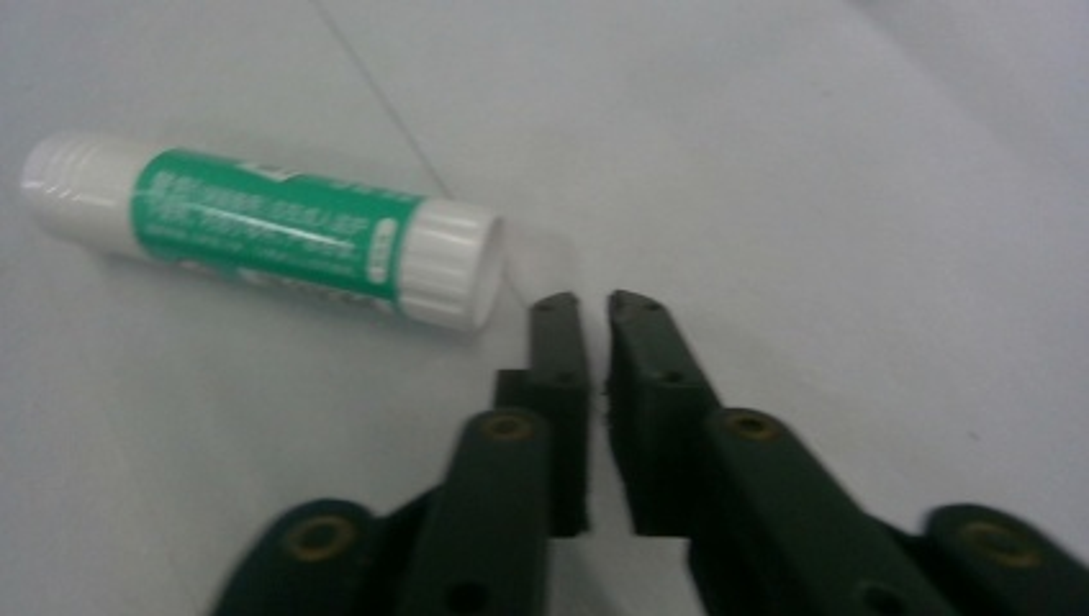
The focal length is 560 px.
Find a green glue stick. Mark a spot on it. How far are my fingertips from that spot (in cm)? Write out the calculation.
Where the fingertips would meet: at (587, 350), depth ≈ 11.2 cm
Green glue stick: at (265, 232), depth ≈ 10.6 cm
Ahead = object depth - fingertip depth = 10.6 - 11.2 = -0.6 cm
Right of the fingertips ≈ -6.2 cm
Down from the fingertips ≈ -2.3 cm
Distance = sqrt(ahead^2 + right^2 + down^2) = sqrt((-0.6)^2 + (-6.2)^2 + (-2.3)^2) = 6.6 cm
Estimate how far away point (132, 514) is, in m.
0.120
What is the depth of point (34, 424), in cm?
12.7
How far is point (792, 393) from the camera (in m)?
0.116
